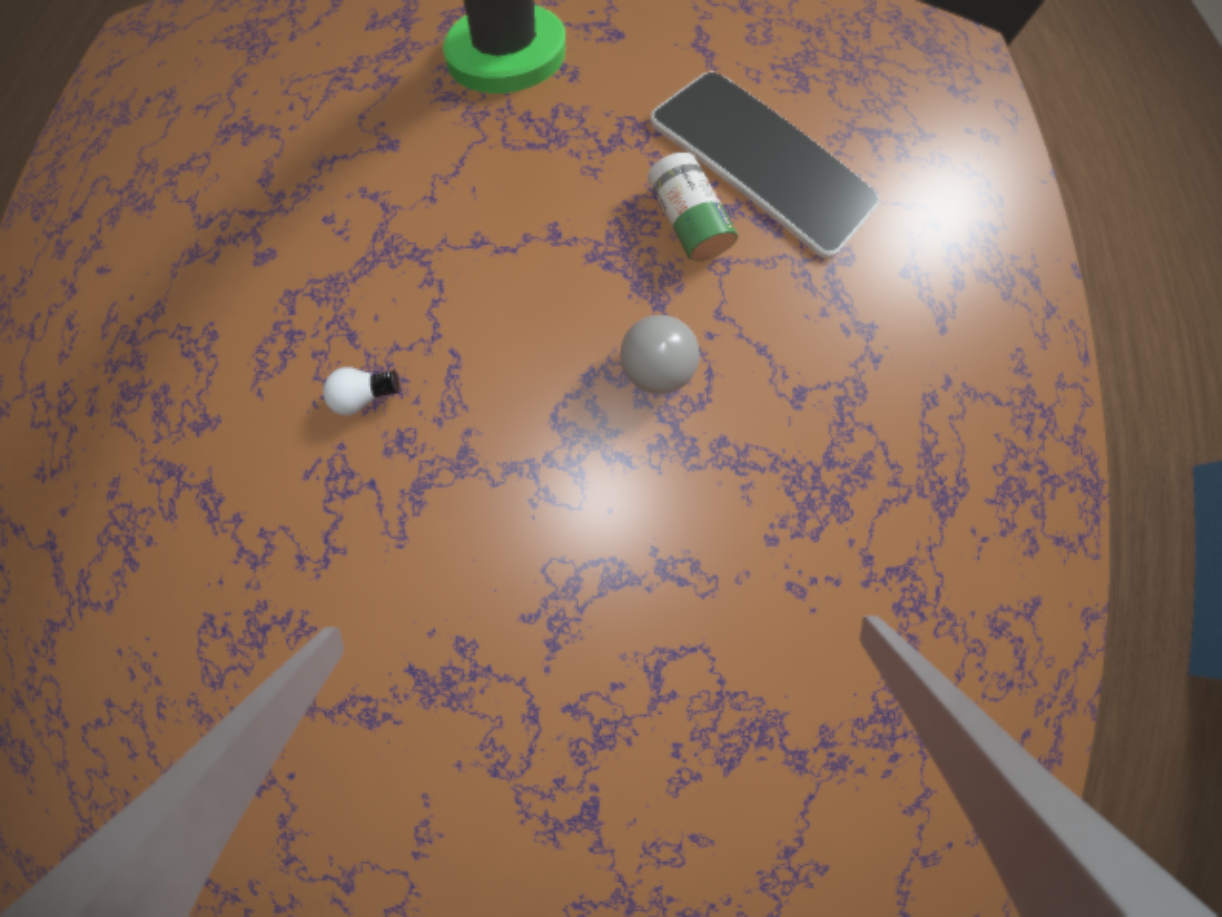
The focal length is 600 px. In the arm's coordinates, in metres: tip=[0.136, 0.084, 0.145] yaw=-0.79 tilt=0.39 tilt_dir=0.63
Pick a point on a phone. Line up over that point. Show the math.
Phone: pixel (768, 161)
Where the gripper would land: (586, 579)
Offset right in the image ≈ 0.126 m
Offset up in the image ≈ 0.262 m
Image right, in the arm's axes = (cos(yaw), sin(yaw)) = (cos(-0.79), sin(-0.79)) = (0.704, -0.710)
Image up, in the arm's axes = (-sin(yaw), cos(yaw)) = (0.710, 0.704)
Move = offset right × image right + offset up × image up = 0.126 × (0.704, -0.710) + 0.262 × (0.710, 0.704) = (0.275, 0.095) m
Target = tip + move = (0.136, 0.084) + (0.275, 0.095) = (0.411, 0.179) m
Length of the move = √(0.275² + 0.095²) = 0.291 m
Lined up before the move (within 0.02 m)? 0.291 ≥ 0.02, so no
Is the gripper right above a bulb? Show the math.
Bulb: pixel (358, 388)
Where the gripper would land: (586, 579)
Offset right in the image ≈ -0.123 m
Offset up in the image ≈ 0.103 m
Image right, in the arm's axes = (cos(yaw), sin(yaw)) = (cos(-0.79), sin(-0.79)) = (0.704, -0.710)
Image up, in the arm's axes = (-sin(yaw), cos(yaw)) = (0.710, 0.704)
Move = offset right × image right + offset up × image up = -0.123 × (0.704, -0.710) + 0.103 × (0.710, 0.704) = (-0.013, 0.160) m
Target = tip + move = (0.136, 0.084) + (-0.013, 0.160) = (0.123, 0.244) m
Length of the move = √((-0.013)² + 0.160²) = 0.161 m
Lined up (within 0.02 m)? 0.161 ≥ 0.02, so no
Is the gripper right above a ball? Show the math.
Ball: pixel (659, 354)
Where the gripper would land: (586, 579)
Offset right in the image ≈ 0.039 m
Offset up in the image ≈ 0.112 m
Image right, in the arm's axes = (cos(yaw), sin(yaw)) = (cos(-0.79), sin(-0.79)) = (0.704, -0.710)
Image up, in the arm's axes = (-sin(yaw), cos(yaw)) = (0.710, 0.704)
Move = offset right × image right + offset up × image up = 0.039 × (0.704, -0.710) + 0.112 × (0.710, 0.704) = (0.107, 0.051) m
Target = tip + move = (0.136, 0.084) + (0.107, 0.051) = (0.243, 0.135) m
Length of the move = √(0.107² + 0.051²) = 0.119 m
Lined up (within 0.02 m)? 0.119 ≥ 0.02, so no
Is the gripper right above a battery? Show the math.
Battery: pixel (692, 207)
Where the gripper would land: (586, 579)
Offset right in the image ≈ 0.065 m
Offset up in the image ≈ 0.206 m
Image right, in the arm's axes = (cos(yaw), sin(yaw)) = (cos(-0.79), sin(-0.79)) = (0.704, -0.710)
Image up, in the arm's axes = (-sin(yaw), cos(yaw)) = (0.710, 0.704)
Move = offset right × image right + offset up × image up = 0.065 × (0.704, -0.710) + 0.206 × (0.710, 0.704) = (0.192, 0.099) m
Target = tip + move = (0.136, 0.084) + (0.192, 0.099) = (0.328, 0.183) m
Length of the move = √(0.192² + 0.099²) = 0.216 m
Lined up (within 0.02 m)? 0.216 ≥ 0.02, so no
